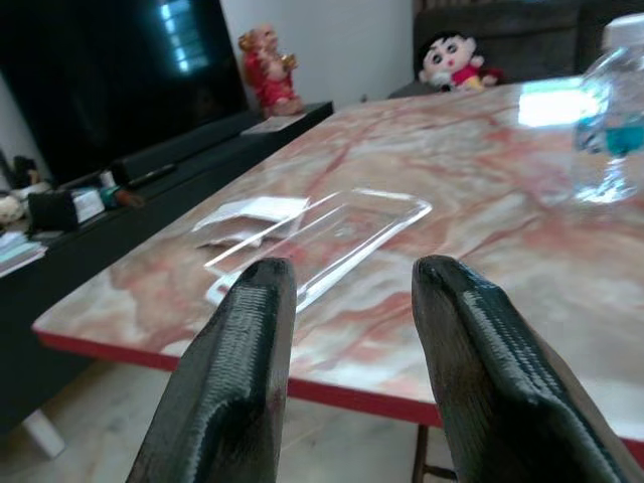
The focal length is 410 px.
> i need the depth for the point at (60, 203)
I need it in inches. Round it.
About 41 inches.
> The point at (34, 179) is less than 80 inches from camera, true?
yes
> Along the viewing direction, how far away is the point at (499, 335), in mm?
Approximately 63 millimetres.
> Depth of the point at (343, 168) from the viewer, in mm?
The point at (343, 168) sits about 578 millimetres away.
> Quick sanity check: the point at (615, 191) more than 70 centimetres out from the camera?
no
